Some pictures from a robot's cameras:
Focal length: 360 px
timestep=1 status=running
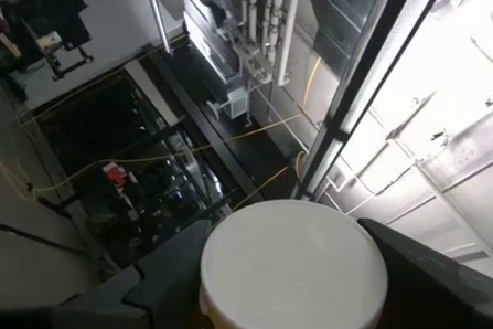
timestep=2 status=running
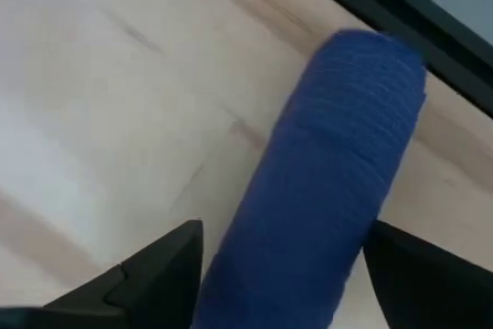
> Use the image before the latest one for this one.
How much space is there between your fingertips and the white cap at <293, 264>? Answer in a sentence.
The straight-line distance between the gripper tips and the white cap at <293, 264> is 0.023 m.
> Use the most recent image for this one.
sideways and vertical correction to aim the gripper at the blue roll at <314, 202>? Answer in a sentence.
The gripper is lined up with the blue roll at <314, 202> once it moves 0.007 m right and 0.013 m up.
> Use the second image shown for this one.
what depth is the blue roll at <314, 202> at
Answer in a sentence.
The range from the camera to the blue roll at <314, 202> is 0.101 m.
